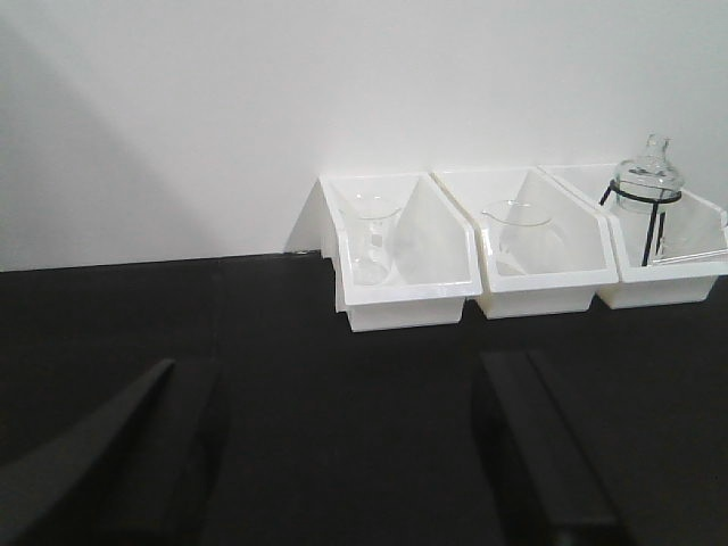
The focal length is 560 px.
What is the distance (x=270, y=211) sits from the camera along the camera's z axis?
77.3 cm

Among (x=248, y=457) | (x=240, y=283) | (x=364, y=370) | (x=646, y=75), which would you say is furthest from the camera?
(x=646, y=75)

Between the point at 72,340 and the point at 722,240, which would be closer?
the point at 72,340

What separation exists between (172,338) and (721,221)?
65.6 centimetres

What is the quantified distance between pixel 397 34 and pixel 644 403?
492 millimetres

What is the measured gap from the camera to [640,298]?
0.681m

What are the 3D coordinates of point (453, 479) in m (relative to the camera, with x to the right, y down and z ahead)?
(0.084, 0.189, 0.462)

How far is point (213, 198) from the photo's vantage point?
749 millimetres

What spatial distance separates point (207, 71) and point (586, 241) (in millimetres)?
493

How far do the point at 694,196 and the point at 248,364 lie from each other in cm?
58.7

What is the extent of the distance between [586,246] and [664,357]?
0.146m

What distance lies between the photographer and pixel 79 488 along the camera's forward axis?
6.9 cm

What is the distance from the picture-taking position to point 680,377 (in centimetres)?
57.6

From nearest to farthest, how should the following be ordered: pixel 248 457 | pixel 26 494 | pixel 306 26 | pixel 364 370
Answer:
pixel 26 494, pixel 248 457, pixel 364 370, pixel 306 26

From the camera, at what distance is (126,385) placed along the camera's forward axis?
1.819 ft

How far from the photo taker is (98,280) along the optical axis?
28.61 inches

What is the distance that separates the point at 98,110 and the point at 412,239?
424 millimetres

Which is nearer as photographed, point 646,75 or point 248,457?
point 248,457

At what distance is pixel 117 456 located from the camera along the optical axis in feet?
0.259

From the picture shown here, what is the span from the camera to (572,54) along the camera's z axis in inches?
29.34

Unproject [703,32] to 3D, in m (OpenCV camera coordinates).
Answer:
(0.479, -0.293, 0.764)

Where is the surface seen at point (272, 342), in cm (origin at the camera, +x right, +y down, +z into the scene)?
(-8.5, 10.4, 61.5)

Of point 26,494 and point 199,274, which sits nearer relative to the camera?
point 26,494
